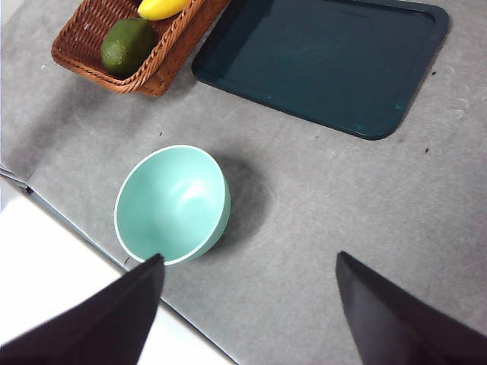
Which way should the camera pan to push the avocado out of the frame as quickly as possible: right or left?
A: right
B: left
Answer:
A: right
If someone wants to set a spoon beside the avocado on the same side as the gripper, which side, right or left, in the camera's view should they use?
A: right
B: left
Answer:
A: right
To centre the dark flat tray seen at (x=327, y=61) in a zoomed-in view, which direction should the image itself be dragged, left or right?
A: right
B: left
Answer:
B: left
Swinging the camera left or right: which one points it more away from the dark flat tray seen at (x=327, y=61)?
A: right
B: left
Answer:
B: left
